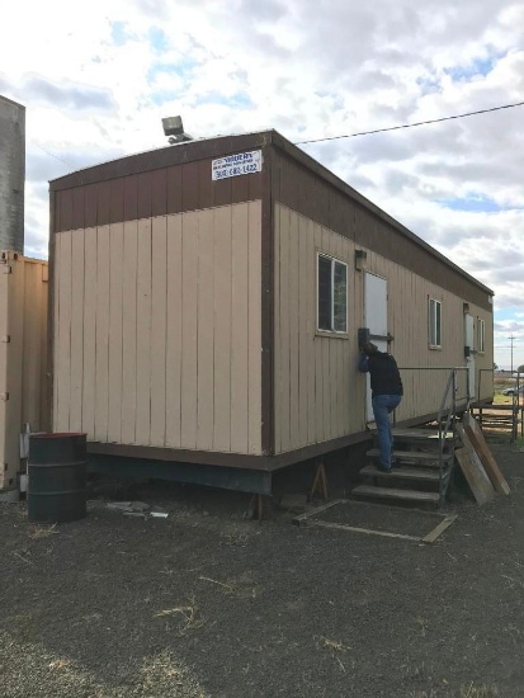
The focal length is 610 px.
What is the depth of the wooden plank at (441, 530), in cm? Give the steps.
Edge pixels: (424, 544), (455, 515)
True span ~ 42.0 cm
Span in pixels = sqrt((455 - 424)**2 + (544 - 515)**2) = 42 px
Depth = focal length * true span / span in pixels = 610 * 42.0 / 42 = 610.0 cm
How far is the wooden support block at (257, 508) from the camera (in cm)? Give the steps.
Edge pixels: (260, 494), (260, 522)
True span ~ 28.8 cm
Span in pixels = 522 - 494 = 28 px
Depth = focal length * true span / span in pixels = 610 * 28.8 / 28 = 627.4 cm
